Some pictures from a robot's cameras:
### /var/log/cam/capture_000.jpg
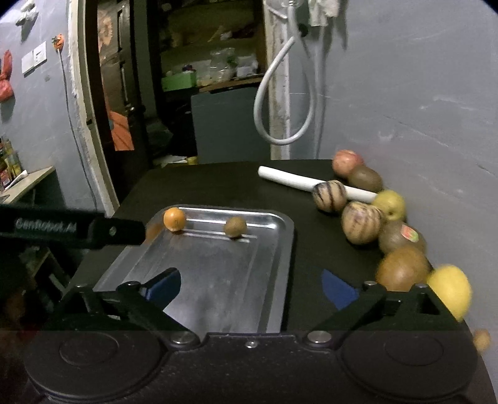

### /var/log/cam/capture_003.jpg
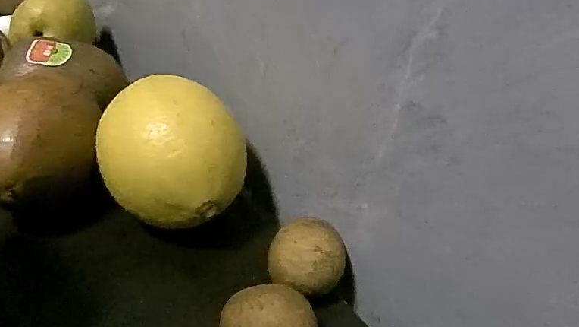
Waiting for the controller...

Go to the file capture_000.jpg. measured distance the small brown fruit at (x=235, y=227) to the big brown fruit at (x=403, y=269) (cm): 20
